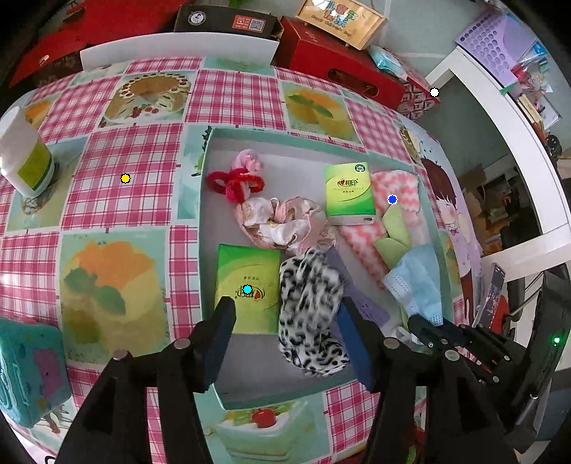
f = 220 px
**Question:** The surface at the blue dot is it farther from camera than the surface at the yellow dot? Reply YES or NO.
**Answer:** YES.

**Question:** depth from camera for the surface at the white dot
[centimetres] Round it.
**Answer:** 48 centimetres.

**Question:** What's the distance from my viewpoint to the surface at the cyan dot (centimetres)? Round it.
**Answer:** 15 centimetres.

